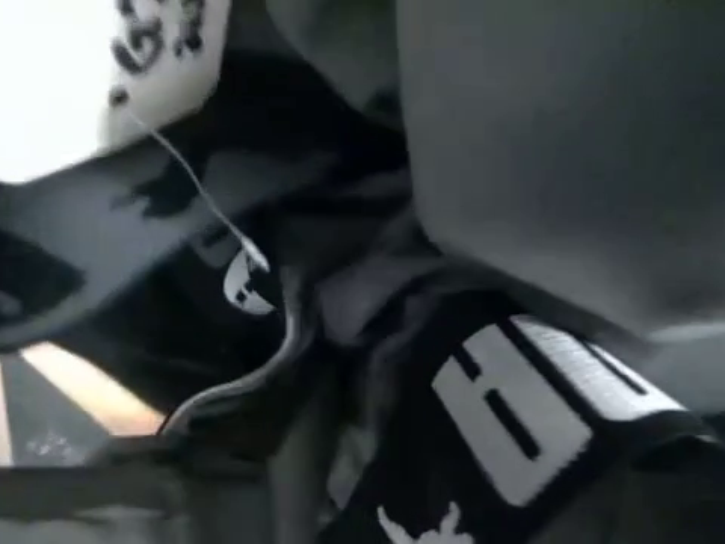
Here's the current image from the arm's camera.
Query: How far away does pixel (x=322, y=454) sit from the point where this was shot, in mm?
Result: 85 mm
Query: How far away from the viewer does pixel (x=330, y=366) sit, in mm?
Result: 91 mm
Query: For this photo, is pixel (x=299, y=434) or pixel (x=331, y=342) closer to the camera?
Result: Pixel (x=299, y=434)
Query: Which is farther from the spot the photo was taken from, pixel (x=686, y=493) or pixel (x=333, y=438)?
Result: Pixel (x=333, y=438)
Query: Taking 30 mm as the threshold, is pixel (x=305, y=399) beyond it from the camera? (yes/no)
Result: Yes
